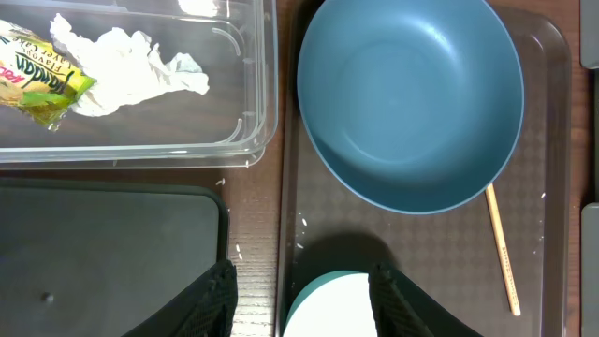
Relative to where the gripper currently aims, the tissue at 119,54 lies 12.7 cm to the left and 5.1 cm up.
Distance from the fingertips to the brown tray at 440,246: 25.1 cm.
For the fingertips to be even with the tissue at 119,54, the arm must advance 15.3 cm.
